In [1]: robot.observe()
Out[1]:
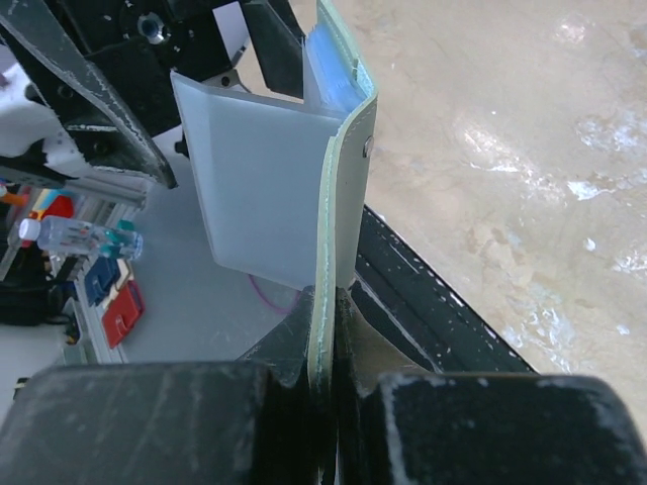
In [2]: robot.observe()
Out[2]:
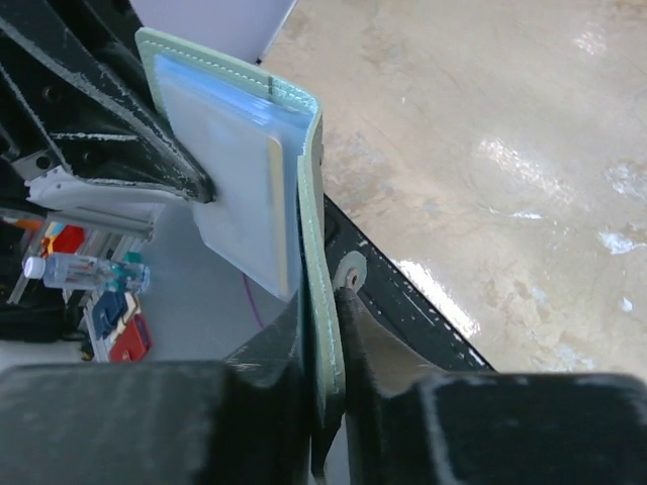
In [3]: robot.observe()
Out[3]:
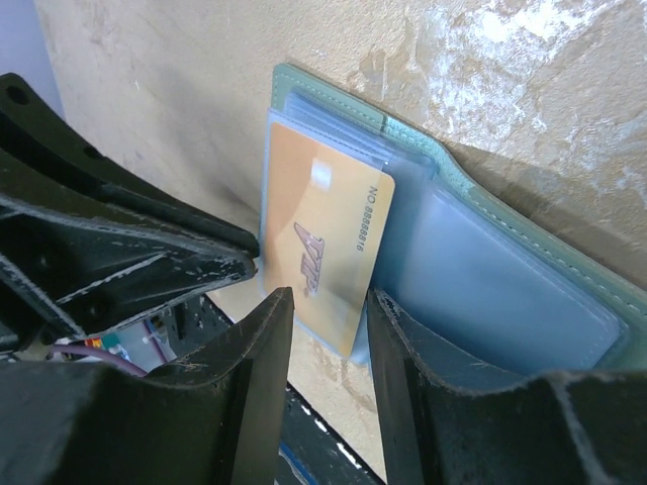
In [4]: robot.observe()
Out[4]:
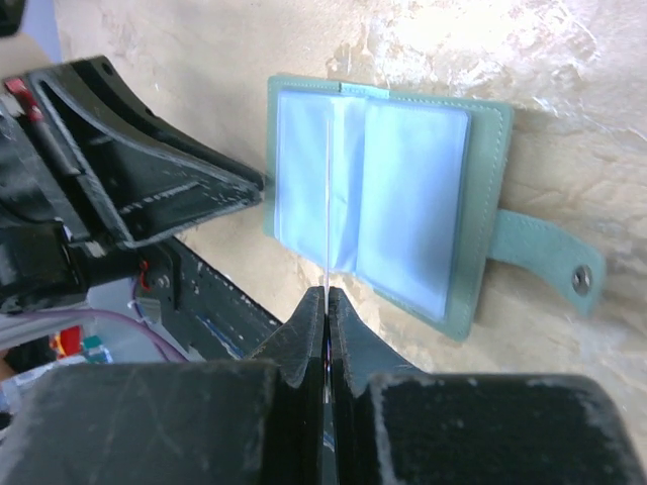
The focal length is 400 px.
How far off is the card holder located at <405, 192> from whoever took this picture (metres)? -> 0.180 meters
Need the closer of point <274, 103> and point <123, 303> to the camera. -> point <274, 103>
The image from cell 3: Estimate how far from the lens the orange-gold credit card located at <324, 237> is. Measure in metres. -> 0.170 meters
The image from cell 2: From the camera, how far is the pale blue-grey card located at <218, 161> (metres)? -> 0.143 meters
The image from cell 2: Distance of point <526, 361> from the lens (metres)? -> 0.329 meters
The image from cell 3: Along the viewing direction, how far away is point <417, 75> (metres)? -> 0.117 meters
